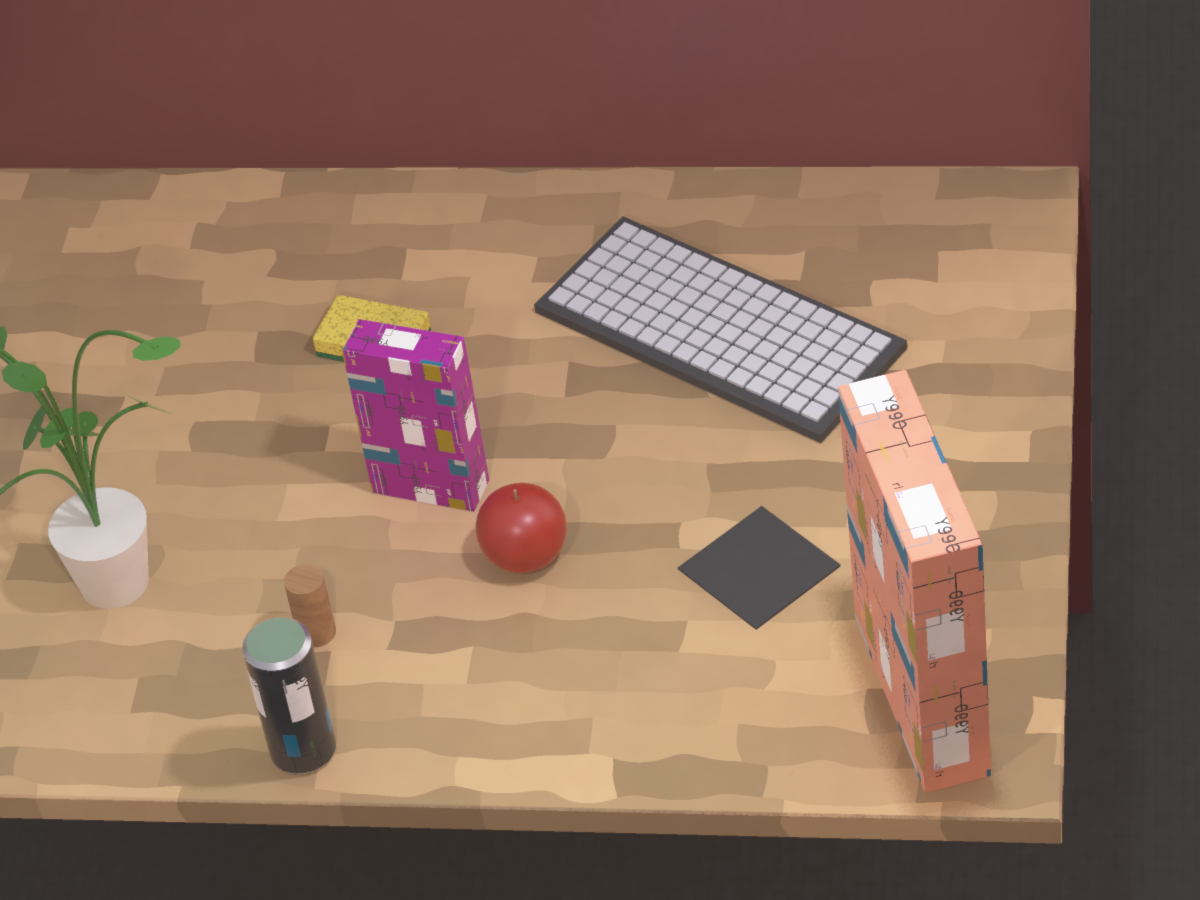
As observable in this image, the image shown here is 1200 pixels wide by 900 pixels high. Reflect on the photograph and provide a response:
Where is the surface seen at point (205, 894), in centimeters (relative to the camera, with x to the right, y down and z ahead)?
(-38.2, 43.1, 356.6)

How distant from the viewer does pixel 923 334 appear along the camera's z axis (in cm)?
313.7

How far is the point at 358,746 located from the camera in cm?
288.7

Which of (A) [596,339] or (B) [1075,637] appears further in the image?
(B) [1075,637]

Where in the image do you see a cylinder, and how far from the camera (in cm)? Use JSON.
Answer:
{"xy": [310, 602], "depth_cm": 292.3}

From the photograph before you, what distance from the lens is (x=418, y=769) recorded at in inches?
112.78

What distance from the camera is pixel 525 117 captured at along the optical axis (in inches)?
129.50

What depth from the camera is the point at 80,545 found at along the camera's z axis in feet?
9.730

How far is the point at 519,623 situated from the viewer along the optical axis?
9.704 feet

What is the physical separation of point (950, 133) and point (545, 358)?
41.8 centimetres

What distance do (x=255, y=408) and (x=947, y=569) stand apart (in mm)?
771

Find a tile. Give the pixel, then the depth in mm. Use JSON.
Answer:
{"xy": [759, 567], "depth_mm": 2970}

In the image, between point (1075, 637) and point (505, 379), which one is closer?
point (505, 379)

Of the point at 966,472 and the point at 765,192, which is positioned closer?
the point at 966,472

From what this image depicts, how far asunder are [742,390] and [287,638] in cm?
50.5

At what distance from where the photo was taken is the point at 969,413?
3068 millimetres

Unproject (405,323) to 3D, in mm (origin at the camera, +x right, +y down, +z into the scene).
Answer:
(-168, -109, 3174)

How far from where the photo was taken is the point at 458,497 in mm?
3039

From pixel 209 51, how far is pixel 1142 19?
1.440 m
